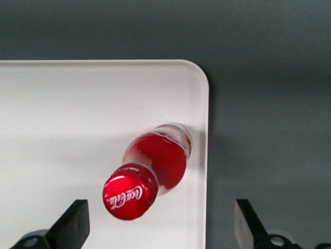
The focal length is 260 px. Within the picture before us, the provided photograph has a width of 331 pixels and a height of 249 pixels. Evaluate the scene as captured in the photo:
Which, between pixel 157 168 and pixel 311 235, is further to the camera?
pixel 311 235

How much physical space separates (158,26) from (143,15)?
0.076 feet

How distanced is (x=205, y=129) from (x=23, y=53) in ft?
0.838

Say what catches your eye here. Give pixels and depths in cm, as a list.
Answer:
- bottle [148, 172]: 15.0 cm
- tray [39, 123]: 34.1 cm

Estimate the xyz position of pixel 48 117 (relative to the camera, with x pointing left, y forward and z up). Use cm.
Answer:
(15.3, 33.9, 0.9)

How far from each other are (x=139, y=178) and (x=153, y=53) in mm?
208

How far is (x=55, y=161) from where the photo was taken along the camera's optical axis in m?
0.342

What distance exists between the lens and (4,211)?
35.8 centimetres

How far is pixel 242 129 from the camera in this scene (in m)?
0.308

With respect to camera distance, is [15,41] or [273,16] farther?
[15,41]

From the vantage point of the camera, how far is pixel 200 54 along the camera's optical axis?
0.307 m

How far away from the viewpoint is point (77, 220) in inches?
5.16

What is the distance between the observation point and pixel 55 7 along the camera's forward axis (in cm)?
32.6

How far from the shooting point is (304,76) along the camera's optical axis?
11.56 inches

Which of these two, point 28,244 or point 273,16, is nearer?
point 28,244

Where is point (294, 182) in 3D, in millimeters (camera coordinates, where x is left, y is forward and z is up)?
(-156, 304, -70)

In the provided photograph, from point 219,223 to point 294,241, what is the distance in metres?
0.093

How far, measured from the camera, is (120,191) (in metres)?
0.139
